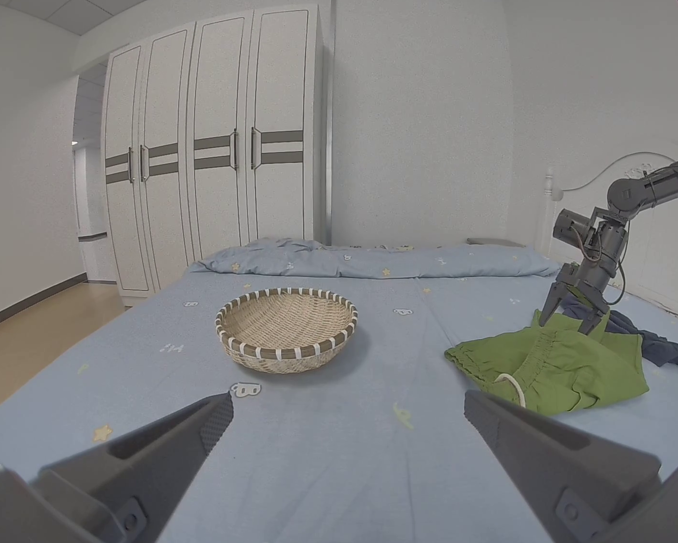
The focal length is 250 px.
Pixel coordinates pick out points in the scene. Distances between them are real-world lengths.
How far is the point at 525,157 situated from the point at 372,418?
2156 millimetres

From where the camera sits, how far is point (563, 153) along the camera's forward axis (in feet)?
3.695

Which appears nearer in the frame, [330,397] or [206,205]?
[330,397]

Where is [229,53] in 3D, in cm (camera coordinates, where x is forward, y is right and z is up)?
(112.8, -67.0, 129.6)

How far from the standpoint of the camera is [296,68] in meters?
1.170

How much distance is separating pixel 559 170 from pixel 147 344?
212.5 centimetres

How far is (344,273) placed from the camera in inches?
36.79

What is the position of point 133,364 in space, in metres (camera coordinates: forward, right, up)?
(0.394, -0.407, -0.182)

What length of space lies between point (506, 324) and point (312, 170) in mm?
1211

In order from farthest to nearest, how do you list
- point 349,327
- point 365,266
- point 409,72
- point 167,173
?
point 409,72, point 167,173, point 365,266, point 349,327

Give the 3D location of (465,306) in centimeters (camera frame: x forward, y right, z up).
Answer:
(67.5, 36.9, -10.2)

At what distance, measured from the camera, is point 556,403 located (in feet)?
0.849

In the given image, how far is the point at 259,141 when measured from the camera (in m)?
1.297

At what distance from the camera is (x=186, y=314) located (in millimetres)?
615

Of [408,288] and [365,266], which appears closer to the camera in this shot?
[408,288]

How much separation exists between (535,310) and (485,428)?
771mm

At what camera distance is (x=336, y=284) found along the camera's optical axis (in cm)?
86.4

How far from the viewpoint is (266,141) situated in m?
1.297

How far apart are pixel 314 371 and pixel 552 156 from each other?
6.314ft

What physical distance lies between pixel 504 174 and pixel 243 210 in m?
2.072

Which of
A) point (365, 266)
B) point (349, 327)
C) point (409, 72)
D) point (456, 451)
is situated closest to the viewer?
point (456, 451)

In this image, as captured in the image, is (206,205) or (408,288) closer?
(408,288)

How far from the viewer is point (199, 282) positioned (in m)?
0.871
